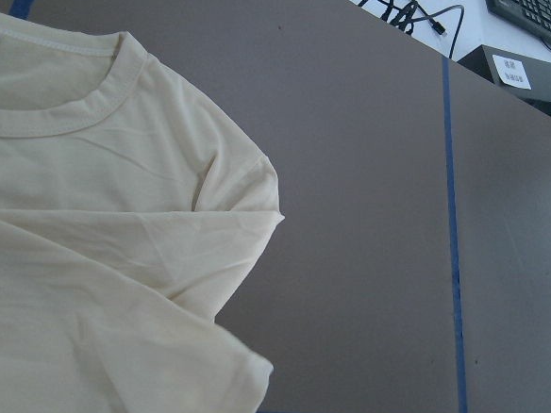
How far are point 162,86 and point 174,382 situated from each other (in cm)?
20.3

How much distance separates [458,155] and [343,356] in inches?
10.68

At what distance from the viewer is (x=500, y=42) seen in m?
0.825

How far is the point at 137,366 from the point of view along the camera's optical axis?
0.238m

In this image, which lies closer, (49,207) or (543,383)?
(49,207)

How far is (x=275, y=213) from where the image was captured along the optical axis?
0.313 meters

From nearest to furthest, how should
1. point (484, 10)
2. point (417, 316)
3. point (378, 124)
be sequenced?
point (417, 316)
point (378, 124)
point (484, 10)

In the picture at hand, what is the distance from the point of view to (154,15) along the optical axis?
1.114ft

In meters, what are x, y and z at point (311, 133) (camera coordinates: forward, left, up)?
(0.383, -0.032, 0.064)

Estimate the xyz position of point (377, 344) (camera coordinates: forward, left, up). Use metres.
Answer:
(0.349, -0.082, -0.111)

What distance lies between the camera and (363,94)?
17.01 inches

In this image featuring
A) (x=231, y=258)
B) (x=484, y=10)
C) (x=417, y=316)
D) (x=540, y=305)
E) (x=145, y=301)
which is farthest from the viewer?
(x=484, y=10)

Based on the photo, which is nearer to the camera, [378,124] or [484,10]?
[378,124]

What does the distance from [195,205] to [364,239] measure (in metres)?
0.153

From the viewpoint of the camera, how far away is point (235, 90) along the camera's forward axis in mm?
356

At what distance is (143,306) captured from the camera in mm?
252

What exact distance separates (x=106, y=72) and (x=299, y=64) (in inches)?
6.77

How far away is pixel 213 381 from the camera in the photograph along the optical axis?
249 millimetres

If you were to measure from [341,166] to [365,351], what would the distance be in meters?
0.157

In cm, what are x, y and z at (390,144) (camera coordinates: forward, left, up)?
(42.9, -11.2, 6.1)

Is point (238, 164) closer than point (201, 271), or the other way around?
point (201, 271)

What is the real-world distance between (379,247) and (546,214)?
0.945 feet

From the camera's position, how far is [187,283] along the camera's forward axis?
10.47 inches
